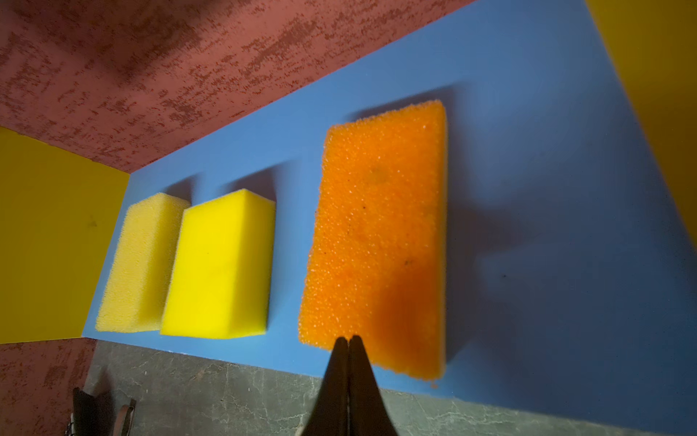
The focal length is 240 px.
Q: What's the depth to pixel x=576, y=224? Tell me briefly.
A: 9.8 cm, roughly.
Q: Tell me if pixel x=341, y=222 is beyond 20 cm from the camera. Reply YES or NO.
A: NO.
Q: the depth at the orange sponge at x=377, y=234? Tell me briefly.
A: Roughly 11.8 cm.
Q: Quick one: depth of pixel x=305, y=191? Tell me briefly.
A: It's roughly 17.6 cm from the lens.
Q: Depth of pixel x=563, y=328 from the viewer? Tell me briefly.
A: It's about 9.2 cm away.
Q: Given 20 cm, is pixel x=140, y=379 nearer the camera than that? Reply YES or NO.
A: NO.
